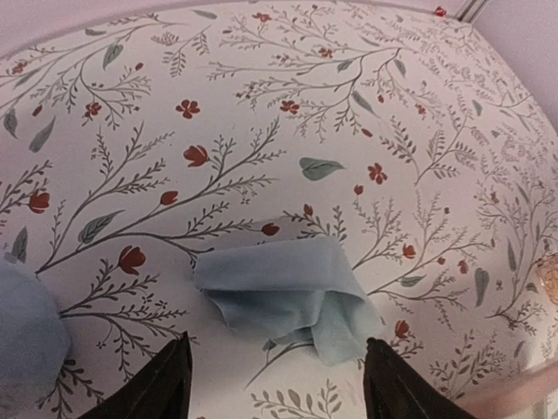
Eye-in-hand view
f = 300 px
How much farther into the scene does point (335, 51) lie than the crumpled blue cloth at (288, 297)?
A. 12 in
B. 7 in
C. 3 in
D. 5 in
D
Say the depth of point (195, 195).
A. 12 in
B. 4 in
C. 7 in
C
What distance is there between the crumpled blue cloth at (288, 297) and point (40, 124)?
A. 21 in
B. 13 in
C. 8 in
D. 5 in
C
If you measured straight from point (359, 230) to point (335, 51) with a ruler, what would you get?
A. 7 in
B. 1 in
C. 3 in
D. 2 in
A
